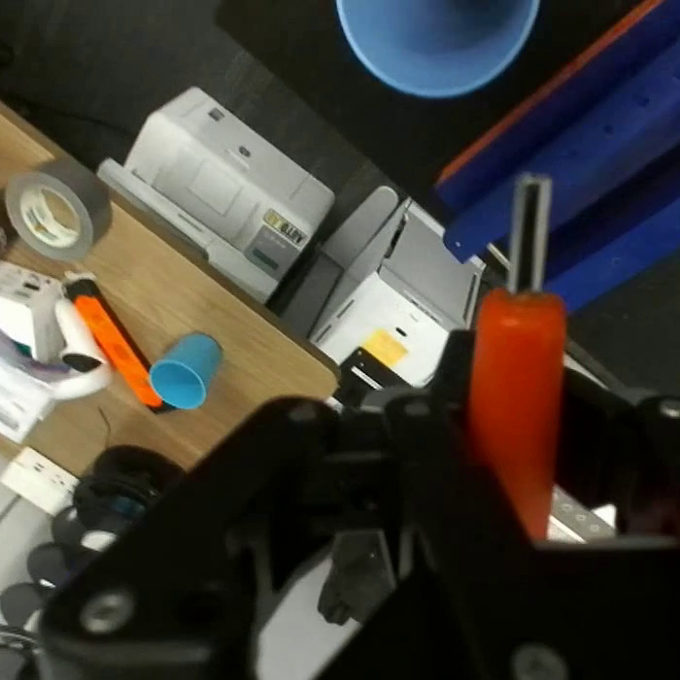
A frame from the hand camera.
The z-distance from the camera to the blue cup seen at (182, 372) is 992 millimetres.
The real-world width of the blue cup seen at (182, 372) is close to 74 millimetres.
From one end to the other, the blue cup seen at (182, 372) is roughly 110 millimetres.
